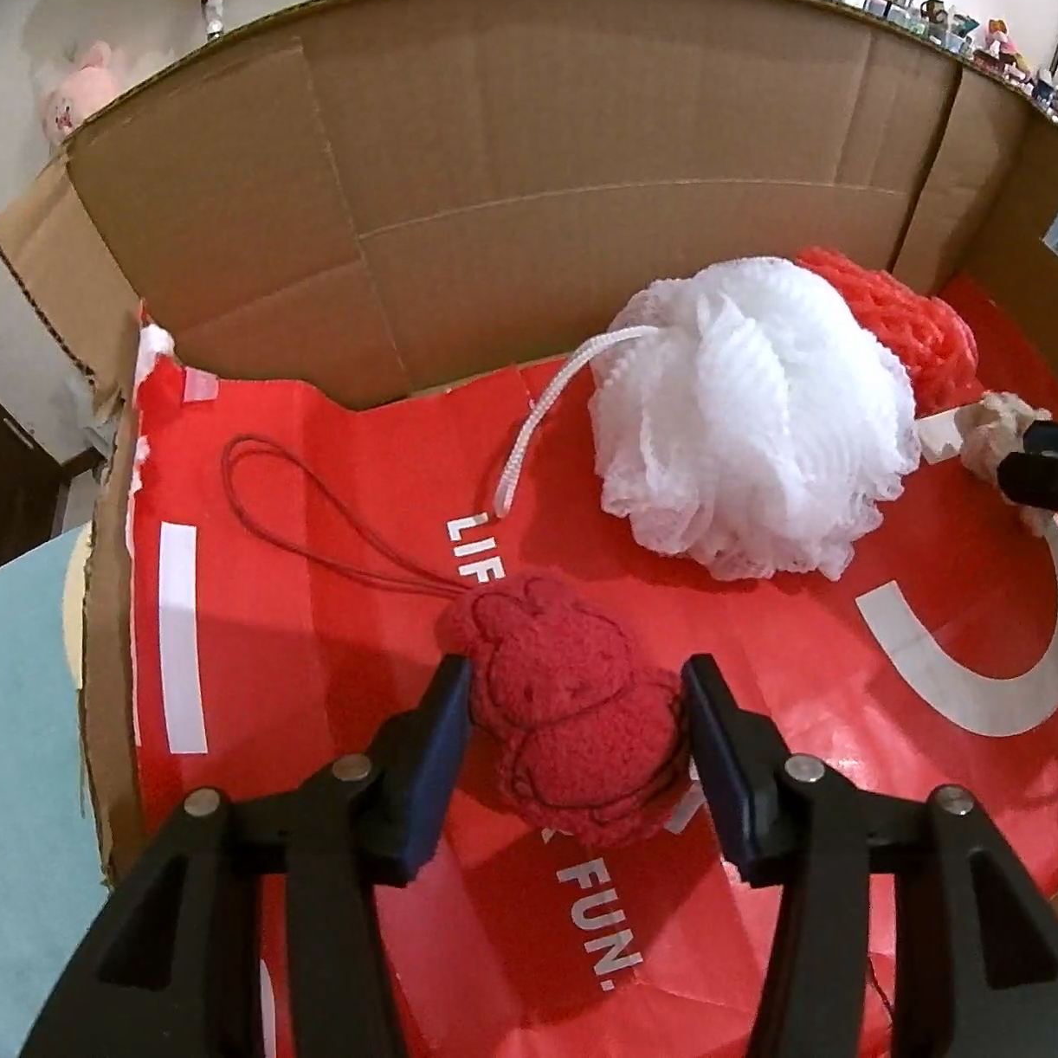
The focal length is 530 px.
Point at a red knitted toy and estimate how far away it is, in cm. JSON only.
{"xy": [576, 730], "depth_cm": 9.9}
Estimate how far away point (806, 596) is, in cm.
14.8
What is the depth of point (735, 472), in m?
0.11
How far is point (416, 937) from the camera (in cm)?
9.7
